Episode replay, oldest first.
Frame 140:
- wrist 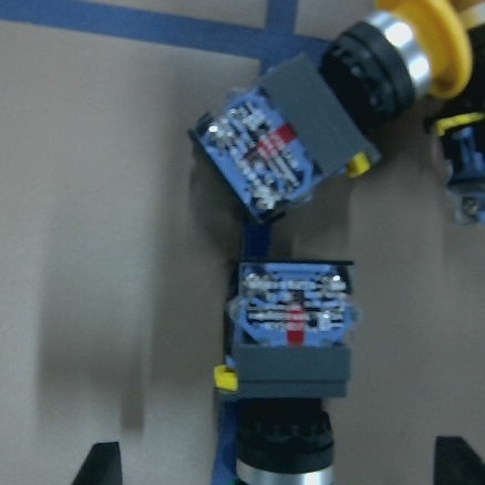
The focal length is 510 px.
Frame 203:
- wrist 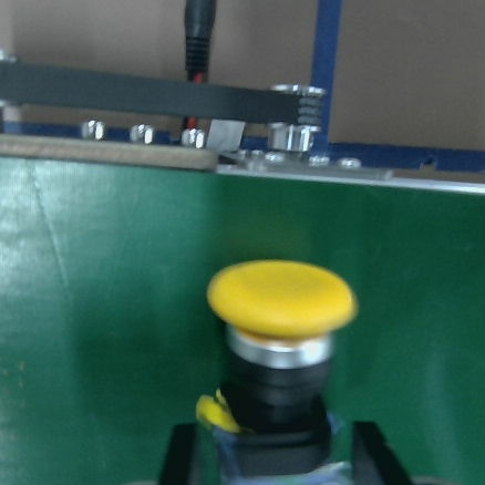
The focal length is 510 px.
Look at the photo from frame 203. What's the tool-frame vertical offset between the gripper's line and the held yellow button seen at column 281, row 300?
Up: 5.2 cm.

